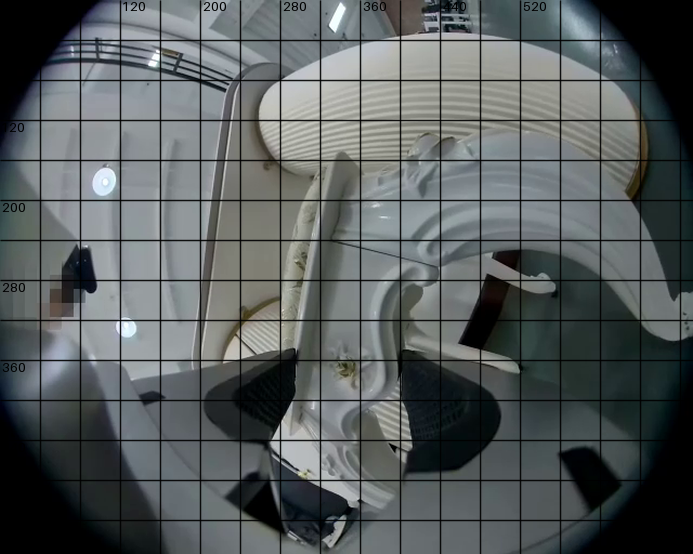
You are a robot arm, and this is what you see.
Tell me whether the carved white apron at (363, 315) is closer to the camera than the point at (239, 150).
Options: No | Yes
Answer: Yes
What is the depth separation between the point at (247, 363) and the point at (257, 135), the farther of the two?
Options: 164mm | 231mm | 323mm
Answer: 231mm
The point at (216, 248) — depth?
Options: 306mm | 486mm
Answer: 306mm
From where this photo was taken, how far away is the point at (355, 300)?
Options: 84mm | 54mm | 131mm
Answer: 84mm
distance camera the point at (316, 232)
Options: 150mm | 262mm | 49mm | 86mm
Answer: 86mm
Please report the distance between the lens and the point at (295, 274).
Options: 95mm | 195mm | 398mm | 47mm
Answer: 95mm
